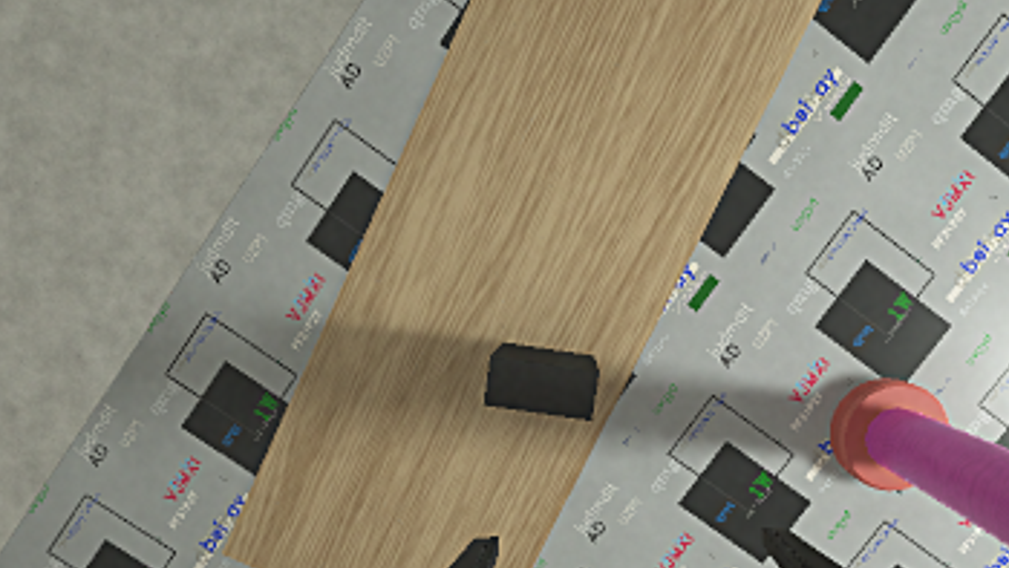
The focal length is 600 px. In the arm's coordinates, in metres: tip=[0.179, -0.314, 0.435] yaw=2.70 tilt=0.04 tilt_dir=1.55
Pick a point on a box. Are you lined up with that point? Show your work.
Box: at (543, 382)
Going straight down, the gripper lands at: (586, 351)
Error right in the image ≈ -0.032 m
Error up in the image ≈ -0.009 m
Image right, in the arm's axes = (cos(yaw), sin(yaw)) = (cos(2.70), sin(2.70)) = (-0.904, 0.427)
Image up, in the arm's axes = (-sin(yaw), cos(yaw)) = (-0.427, -0.904)
Move = error right × image right + error up × image up = -0.032 × (-0.904, 0.427) + (-0.009) × (-0.427, -0.904) = (0.033, -0.006) m
Target = tip + move = (0.179, -0.314) + (0.033, -0.006) = (0.212, -0.320) m
Length of the move = √(0.033² + (-0.006)²) = 0.034 m
Lined up (within 0.02 m)? 0.034 ≥ 0.02, so no
